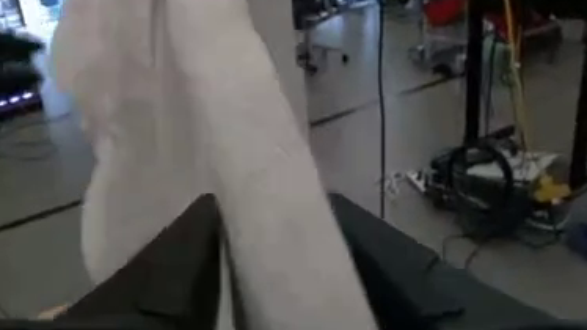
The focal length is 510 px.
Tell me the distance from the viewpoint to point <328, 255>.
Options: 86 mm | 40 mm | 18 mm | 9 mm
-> 86 mm
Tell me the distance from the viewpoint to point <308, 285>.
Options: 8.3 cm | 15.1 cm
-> 8.3 cm
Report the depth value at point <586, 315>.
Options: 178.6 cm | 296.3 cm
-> 178.6 cm
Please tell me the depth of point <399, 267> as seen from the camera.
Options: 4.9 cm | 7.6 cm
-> 7.6 cm
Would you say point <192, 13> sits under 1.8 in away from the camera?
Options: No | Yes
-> No
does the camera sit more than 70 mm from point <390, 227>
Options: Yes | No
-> Yes
